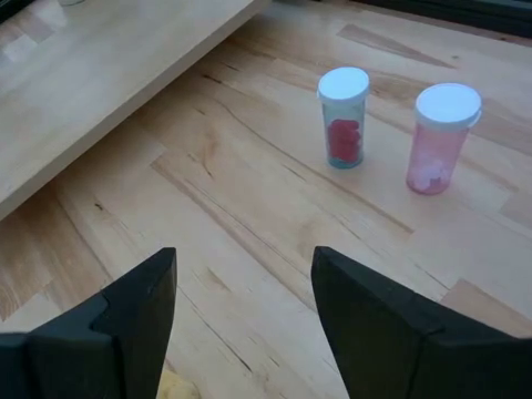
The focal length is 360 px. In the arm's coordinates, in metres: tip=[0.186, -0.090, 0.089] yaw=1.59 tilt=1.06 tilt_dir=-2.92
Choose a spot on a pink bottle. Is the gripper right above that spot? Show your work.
Pink bottle: at (448, 104)
Going straight down, the gripper lands at: (300, 354)
Offset right in the image: about 0.092 m
Offset up in the image: about 0.089 m
Image right, in the arm's axes = (cos(yaw), sin(yaw)) = (cos(1.59), sin(1.59)) = (-0.019, 1.000)
Image up, in the arm's axes = (-sin(yaw), cos(yaw)) = (-1.000, -0.019)
Move = offset right * image right + offset up * image up = 0.092 * (-0.019, 1.000) + 0.089 * (-1.000, -0.019) = (-0.091, 0.090) m
Goal = tip + move = (0.186, -0.090) + (-0.091, 0.090) = (0.095, 0.000) m
Distance to move = sqrt((-0.091)^2 + 0.090^2) = 0.128 m
Lined up (within 0.02 m)? 0.128 >= 0.02, so no
